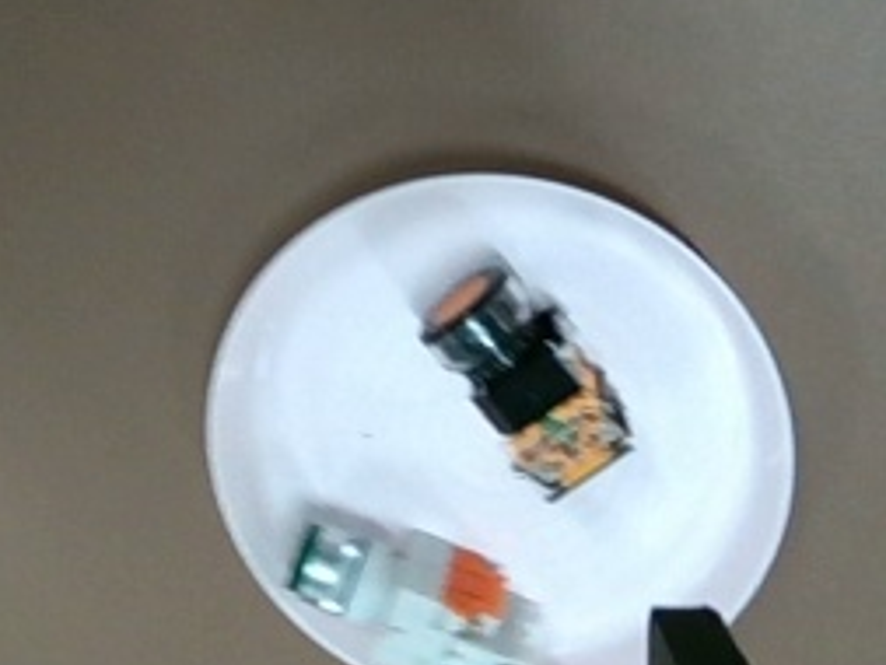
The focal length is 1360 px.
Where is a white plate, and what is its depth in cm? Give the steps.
Pixel: (334, 414)
Endpoints: (208, 442), (789, 442)
Size in the image = 789 - 208 = 581 px
Physical size ≈ 18.6 cm
Depth = focal length * physical size / size in the image = 1360 * 18.6 / 581 = 43.5 cm
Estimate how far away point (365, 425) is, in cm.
45.1
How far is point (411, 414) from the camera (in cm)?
44.7
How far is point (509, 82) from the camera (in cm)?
42.1
